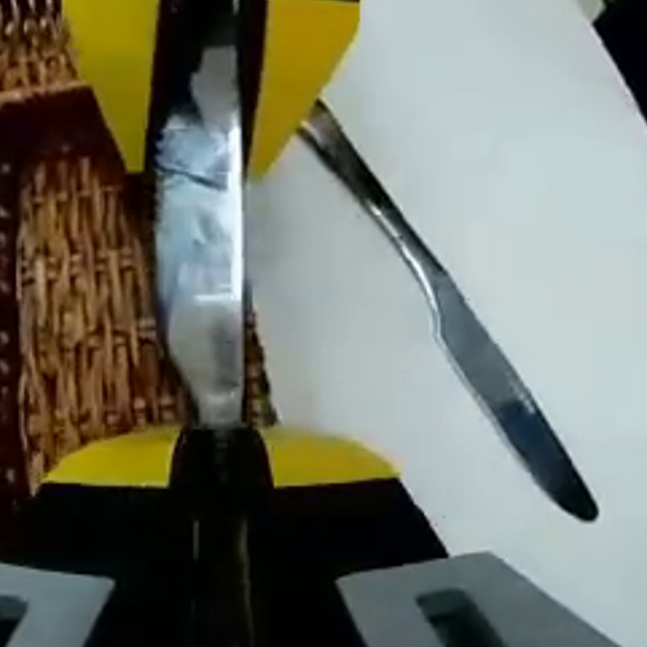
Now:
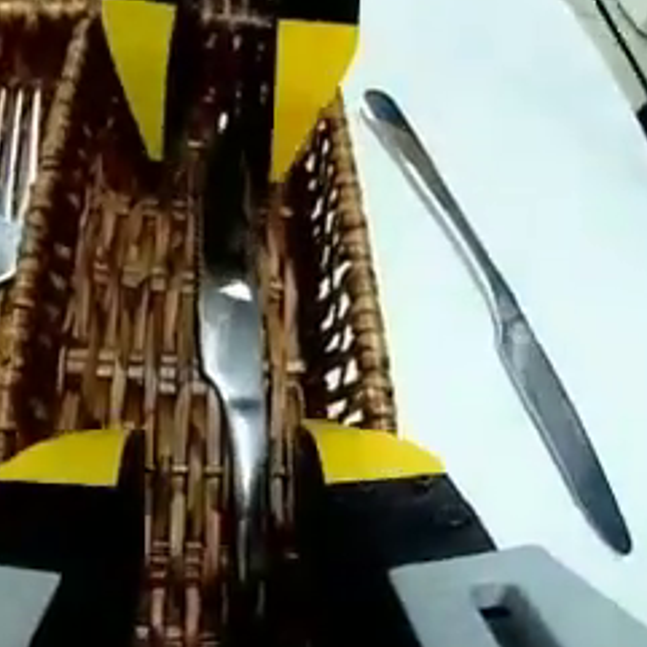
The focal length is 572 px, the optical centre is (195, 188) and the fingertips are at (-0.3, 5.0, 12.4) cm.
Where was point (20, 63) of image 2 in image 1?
out of view
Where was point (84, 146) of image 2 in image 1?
[3, 228]
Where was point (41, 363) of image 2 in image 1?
[0, 436]
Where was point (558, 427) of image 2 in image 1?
[504, 403]
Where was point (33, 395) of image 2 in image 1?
out of view
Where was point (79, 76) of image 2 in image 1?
out of view
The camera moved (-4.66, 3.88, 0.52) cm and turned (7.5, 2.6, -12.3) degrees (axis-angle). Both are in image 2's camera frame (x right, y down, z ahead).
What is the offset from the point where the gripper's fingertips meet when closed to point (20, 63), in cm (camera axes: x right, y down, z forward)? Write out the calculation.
In image 1: out of view, so can't triangulate
Estimated depth ≈ 20.3 cm
Right of the camera ≈ -6.6 cm
Down from the camera ≈ -4.7 cm
Offset = (right, down, depth) − fingertips = (-6.6, -4.7, 20.3) − (-0.3, 5.0, 12.4) = (-6.3, -9.7, 7.9) cm
Between the fingers? no
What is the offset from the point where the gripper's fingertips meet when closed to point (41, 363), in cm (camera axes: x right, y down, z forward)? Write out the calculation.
In image 1: (0, 436)
Lens distortion: too large to triangulate
Estimated depth ≈ 14.0 cm
Right of the camera ≈ -4.0 cm
Down from the camera ≈ 4.5 cm
Offset = (right, down, depth) − fingertips = (-4.0, 4.5, 14.0) − (-0.3, 5.0, 12.4) = (-3.7, -0.5, 1.6) cm
Between the fingers? no
